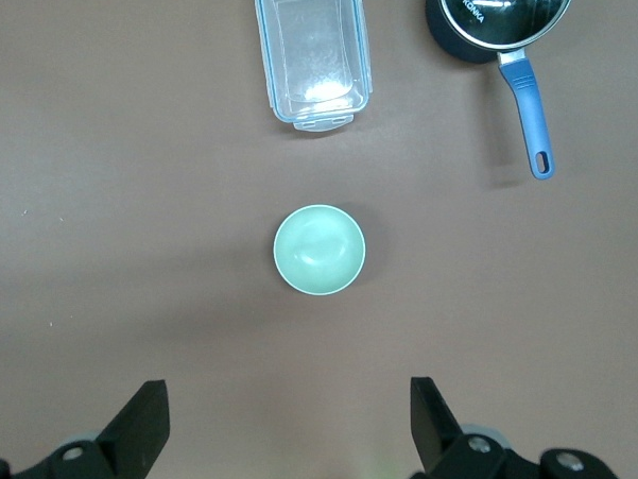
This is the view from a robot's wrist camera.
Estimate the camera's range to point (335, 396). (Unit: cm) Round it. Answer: ~69cm
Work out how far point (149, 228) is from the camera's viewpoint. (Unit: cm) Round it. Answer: ~65cm
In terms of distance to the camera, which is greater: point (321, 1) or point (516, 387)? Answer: point (516, 387)
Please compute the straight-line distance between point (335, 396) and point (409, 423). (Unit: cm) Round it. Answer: ~13cm
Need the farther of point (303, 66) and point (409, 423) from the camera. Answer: point (409, 423)
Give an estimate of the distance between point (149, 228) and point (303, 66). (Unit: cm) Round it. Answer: ~34cm
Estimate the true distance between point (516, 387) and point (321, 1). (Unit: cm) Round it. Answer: ~67cm
